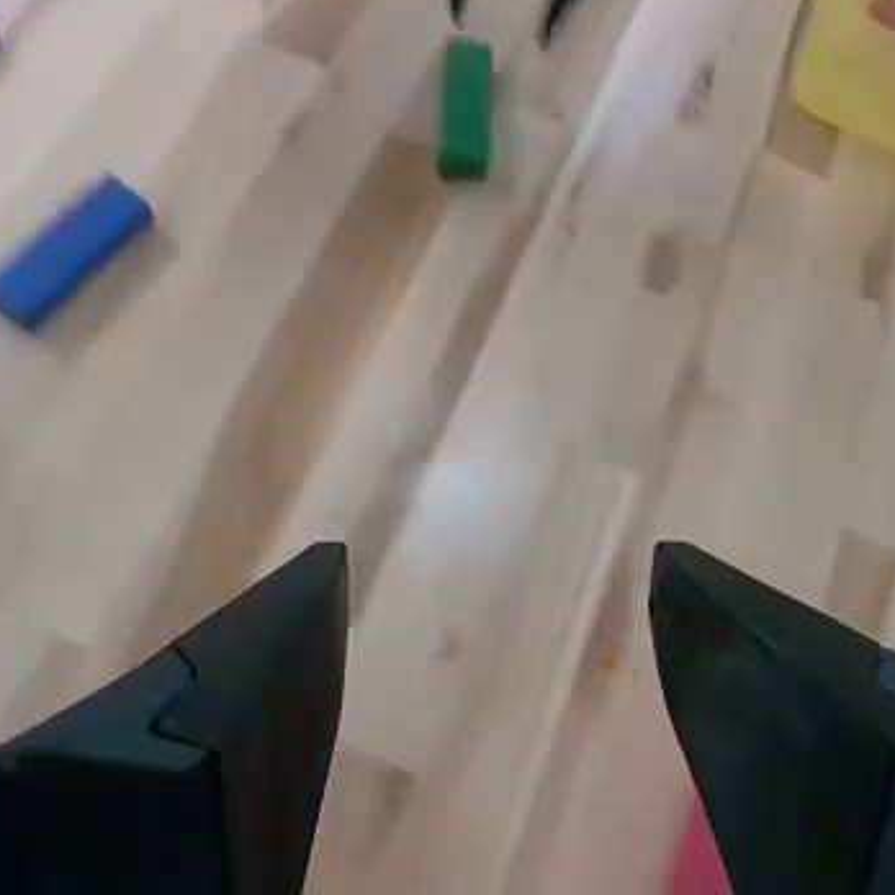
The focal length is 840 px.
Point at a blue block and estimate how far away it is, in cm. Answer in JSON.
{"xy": [104, 222], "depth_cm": 35.5}
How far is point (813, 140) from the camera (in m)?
0.46
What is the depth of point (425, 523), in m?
0.35
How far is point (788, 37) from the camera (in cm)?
48.3
